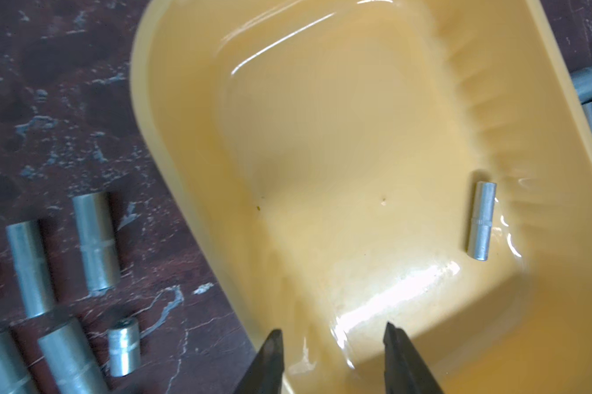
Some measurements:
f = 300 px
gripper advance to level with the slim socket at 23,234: 2.4in.
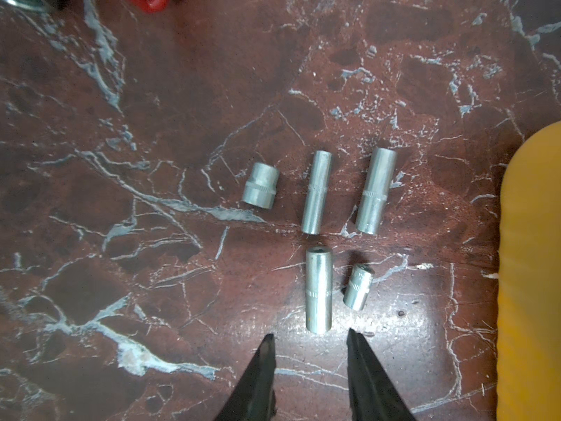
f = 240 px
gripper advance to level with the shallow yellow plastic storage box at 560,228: 1.2in.
